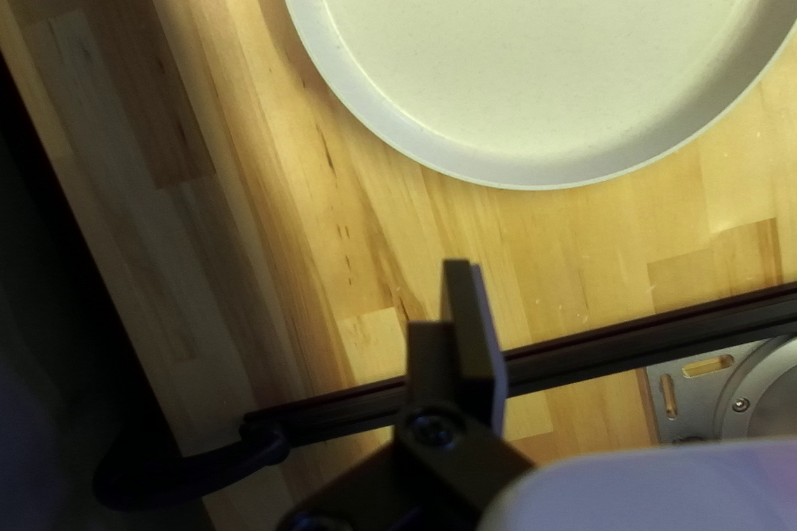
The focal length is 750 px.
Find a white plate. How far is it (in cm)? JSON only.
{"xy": [540, 32], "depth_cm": 36.1}
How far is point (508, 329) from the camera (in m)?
0.42
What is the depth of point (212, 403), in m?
0.45
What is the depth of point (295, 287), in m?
0.42
